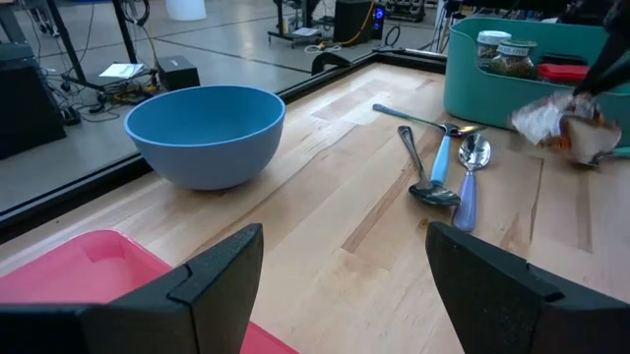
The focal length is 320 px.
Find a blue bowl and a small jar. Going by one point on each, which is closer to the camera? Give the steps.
Blue bowl: at (204, 131), depth: about 37.2 cm
Small jar: at (510, 64), depth: about 42.1 cm
Compare the depths: 37.2 < 42.1
Closer to the camera: blue bowl
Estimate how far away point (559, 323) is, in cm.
5.5
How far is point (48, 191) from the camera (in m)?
0.294
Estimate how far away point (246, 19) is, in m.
5.687
